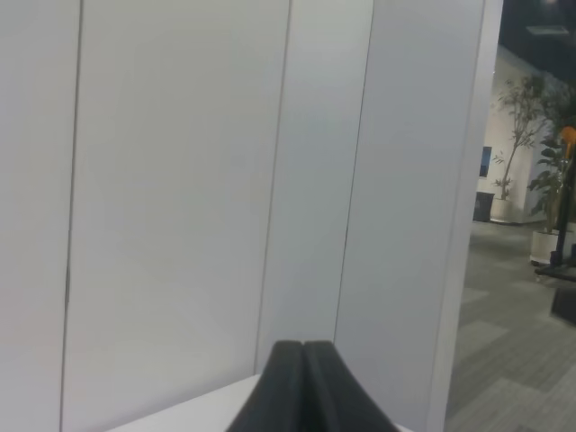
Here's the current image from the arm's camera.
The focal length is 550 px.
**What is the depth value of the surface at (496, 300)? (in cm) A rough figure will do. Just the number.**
331

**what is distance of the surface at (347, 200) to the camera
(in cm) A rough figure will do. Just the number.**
95

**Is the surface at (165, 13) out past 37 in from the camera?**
no

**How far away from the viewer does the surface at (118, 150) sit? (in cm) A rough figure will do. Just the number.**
60

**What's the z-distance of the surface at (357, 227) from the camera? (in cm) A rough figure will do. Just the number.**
97

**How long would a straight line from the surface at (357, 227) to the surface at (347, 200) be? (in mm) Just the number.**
53

